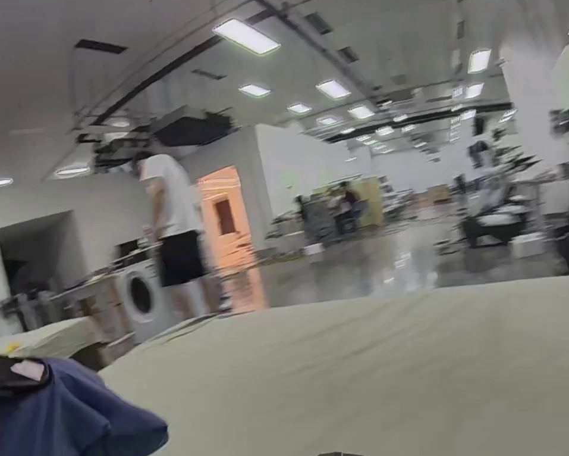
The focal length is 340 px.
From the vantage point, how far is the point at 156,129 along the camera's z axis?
22.345 feet

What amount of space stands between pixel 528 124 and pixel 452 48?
11.309 ft

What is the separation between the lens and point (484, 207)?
11.570 feet

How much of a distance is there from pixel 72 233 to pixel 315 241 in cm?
521.5

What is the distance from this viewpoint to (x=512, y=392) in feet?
1.11

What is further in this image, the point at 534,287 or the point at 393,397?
the point at 534,287

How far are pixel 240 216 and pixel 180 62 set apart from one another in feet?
12.88

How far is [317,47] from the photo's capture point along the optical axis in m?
5.77

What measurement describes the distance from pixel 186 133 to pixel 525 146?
6.60 metres

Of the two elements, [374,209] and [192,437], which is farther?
[374,209]

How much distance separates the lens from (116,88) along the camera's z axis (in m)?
6.99

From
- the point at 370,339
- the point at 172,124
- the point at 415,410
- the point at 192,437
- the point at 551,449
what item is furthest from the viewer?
the point at 172,124

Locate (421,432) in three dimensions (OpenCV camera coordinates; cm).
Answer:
(16.0, 23.8, 32.5)

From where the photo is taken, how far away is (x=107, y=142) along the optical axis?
276.02 inches

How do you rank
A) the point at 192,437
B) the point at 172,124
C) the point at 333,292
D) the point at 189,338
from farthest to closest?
the point at 172,124 → the point at 333,292 → the point at 189,338 → the point at 192,437

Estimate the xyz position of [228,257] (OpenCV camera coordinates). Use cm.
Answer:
(-137.5, 68.5, 830.4)

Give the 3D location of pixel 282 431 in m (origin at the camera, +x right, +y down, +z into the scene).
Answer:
(-0.011, 0.278, 0.411)

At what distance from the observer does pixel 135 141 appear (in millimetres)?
7317

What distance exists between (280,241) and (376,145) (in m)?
3.37

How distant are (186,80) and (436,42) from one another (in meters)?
5.99

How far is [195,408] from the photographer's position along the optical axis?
0.55 metres

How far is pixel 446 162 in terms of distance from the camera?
288.11 inches

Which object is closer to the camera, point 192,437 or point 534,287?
point 192,437
